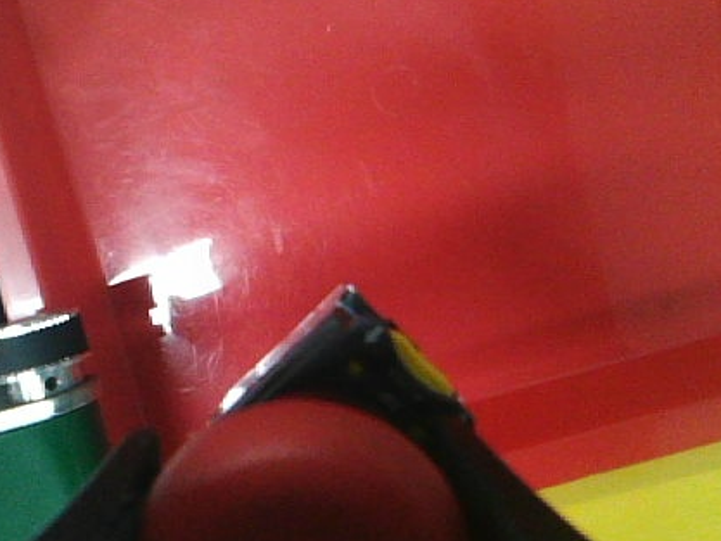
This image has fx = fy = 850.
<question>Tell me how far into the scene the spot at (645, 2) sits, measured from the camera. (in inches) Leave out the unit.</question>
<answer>11</answer>
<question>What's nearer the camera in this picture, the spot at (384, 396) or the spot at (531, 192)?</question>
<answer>spot at (384, 396)</answer>
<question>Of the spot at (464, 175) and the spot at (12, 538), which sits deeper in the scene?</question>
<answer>spot at (464, 175)</answer>
